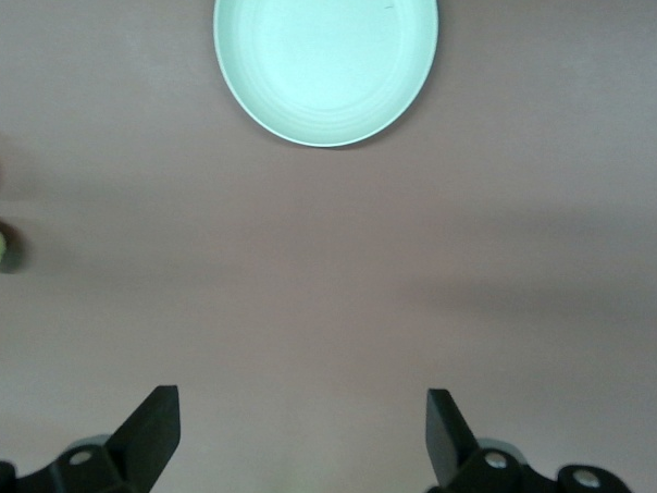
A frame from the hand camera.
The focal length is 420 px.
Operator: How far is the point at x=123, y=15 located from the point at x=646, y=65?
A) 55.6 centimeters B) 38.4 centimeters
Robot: A)
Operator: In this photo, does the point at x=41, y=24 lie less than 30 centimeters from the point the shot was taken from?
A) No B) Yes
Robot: A)
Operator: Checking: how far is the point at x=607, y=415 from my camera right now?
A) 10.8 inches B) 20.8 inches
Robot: B)
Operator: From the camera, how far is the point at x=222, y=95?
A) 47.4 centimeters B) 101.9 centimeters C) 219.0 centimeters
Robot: A)
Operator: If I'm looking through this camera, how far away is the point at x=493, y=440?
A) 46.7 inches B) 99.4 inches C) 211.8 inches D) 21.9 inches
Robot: D)
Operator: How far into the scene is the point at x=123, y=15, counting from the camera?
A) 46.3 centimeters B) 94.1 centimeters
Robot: A)
